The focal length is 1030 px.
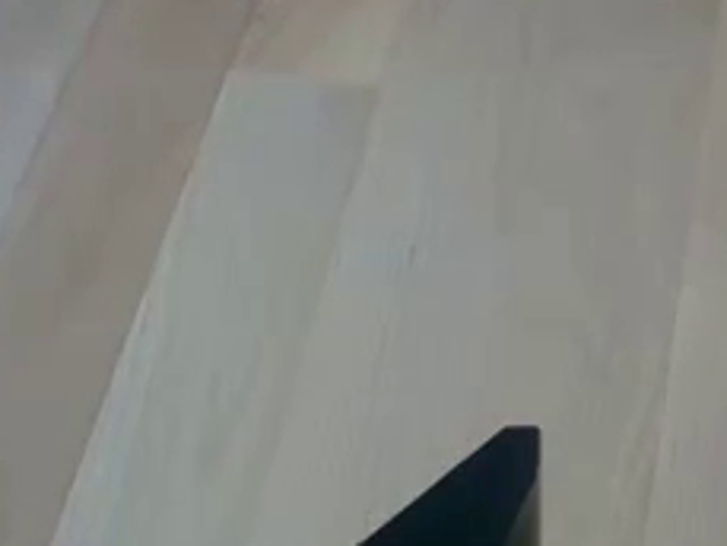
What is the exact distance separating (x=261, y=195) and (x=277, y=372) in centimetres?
5.4

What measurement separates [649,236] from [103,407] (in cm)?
14.7

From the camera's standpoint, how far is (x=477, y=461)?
3.76 inches

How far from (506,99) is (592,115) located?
1.00 inches

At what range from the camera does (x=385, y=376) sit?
0.264m

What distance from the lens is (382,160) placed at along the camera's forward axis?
11.60 inches

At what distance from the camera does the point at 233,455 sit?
264mm

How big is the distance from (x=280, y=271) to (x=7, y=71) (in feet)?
0.376

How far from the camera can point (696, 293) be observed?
255 mm

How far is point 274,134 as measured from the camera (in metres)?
0.306

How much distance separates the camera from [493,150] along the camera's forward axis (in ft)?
0.945

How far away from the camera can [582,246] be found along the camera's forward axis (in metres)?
0.268

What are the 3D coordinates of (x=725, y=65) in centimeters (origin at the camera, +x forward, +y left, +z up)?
(28.5, -10.4, 6.0)

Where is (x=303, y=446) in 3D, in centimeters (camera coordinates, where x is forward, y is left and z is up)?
(26.1, 1.3, -4.3)

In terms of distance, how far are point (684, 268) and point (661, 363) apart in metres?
0.028

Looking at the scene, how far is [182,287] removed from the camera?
28.9 cm

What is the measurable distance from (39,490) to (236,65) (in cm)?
13.2

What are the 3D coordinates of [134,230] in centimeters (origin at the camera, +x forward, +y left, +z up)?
(30.1, 6.0, 1.1)
